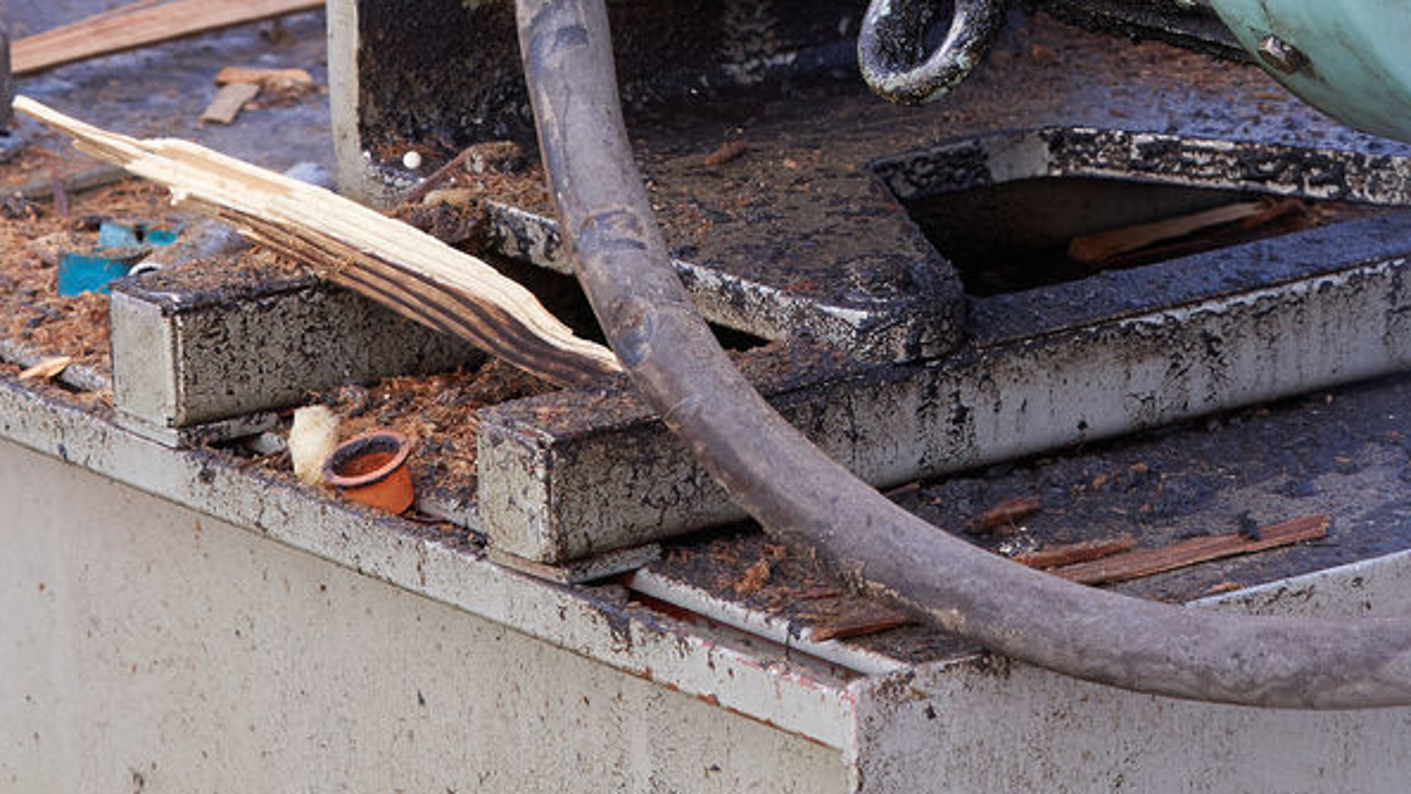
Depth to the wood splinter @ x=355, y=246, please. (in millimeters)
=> 1716 millimeters
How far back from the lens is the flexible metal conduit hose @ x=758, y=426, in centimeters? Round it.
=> 154 centimeters
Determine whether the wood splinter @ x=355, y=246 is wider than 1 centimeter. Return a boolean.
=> true
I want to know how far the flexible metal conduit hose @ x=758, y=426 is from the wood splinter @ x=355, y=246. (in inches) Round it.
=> 9 inches
